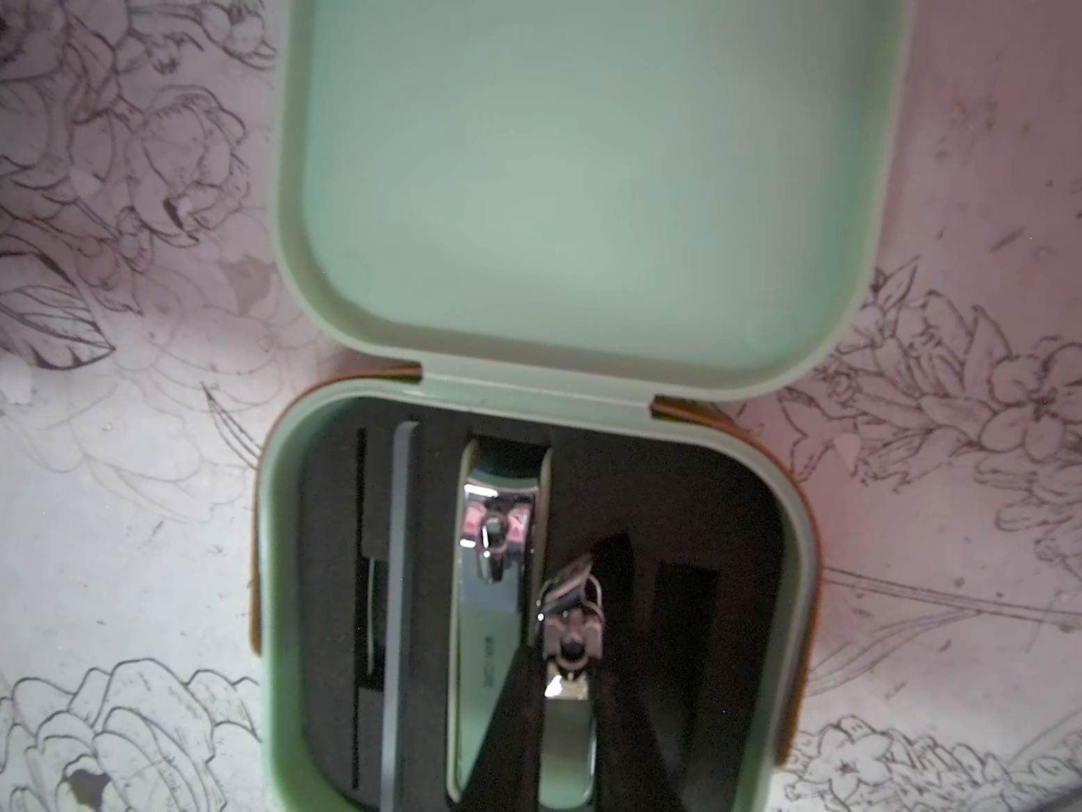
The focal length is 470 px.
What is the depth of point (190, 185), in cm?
10.5
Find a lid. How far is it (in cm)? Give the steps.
Position in the image: (584, 188)
Edges: (274, 199), (881, 199)
Size in the image = 881 − 274 = 607 px
Physical size ≈ 11.9 cm
Distance from the camera = focal length × physical size ÷ size in the image = 470 × 11.9 ÷ 607 = 9.2 cm
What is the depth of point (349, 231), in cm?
9.8
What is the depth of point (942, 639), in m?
0.102
